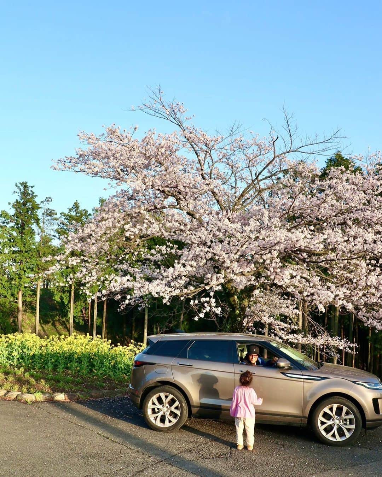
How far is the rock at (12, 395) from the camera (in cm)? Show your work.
Opposite edges: (5, 398), (20, 392)
True size ≈ 34.7 cm
Apparent size = √((20 − 5)² + (398 − 392)²) = 16 px
Focal length ≈ 450 px
Distance from the camera = focal length × true size / apparent size = 450 × 34.7 / 16 = 975.9 cm
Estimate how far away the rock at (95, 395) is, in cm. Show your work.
Opposite edges: (89, 395), (102, 393)
True size ≈ 28.8 cm
Apparent size = √((102 − 89)² + (395 − 393)²) = 13 px
Distance from the camera = focal length × true size / apparent size = 450 × 28.8 / 13 = 996.9 cm
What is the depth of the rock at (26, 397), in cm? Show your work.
Opposite edges: (17, 396), (35, 398)
True size ≈ 37.1 cm
Apparent size = √((35 − 17)² + (398 − 396)²) = 18 px
Distance from the camera = focal length × true size / apparent size = 450 × 37.1 / 18 = 927.5 cm
